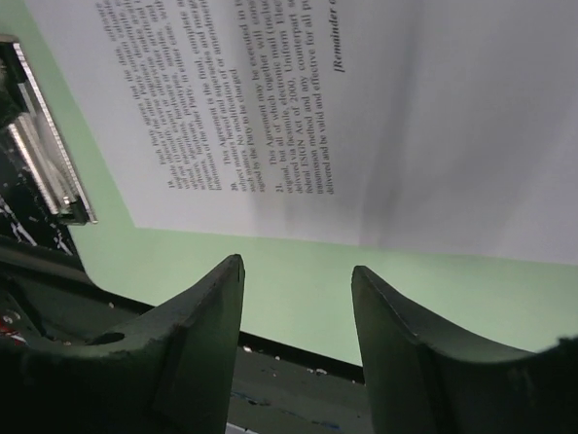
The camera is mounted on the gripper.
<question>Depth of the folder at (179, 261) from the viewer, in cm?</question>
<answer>Somewhere near 22 centimetres.</answer>
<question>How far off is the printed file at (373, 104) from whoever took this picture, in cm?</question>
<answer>Somewhere near 12 centimetres.</answer>
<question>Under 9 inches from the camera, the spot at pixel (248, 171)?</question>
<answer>Yes.</answer>
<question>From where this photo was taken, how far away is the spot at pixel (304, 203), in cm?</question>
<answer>It's roughly 16 centimetres from the lens.</answer>
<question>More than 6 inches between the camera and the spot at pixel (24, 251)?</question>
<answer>Yes.</answer>
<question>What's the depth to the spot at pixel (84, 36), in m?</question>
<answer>That's 0.15 metres.</answer>
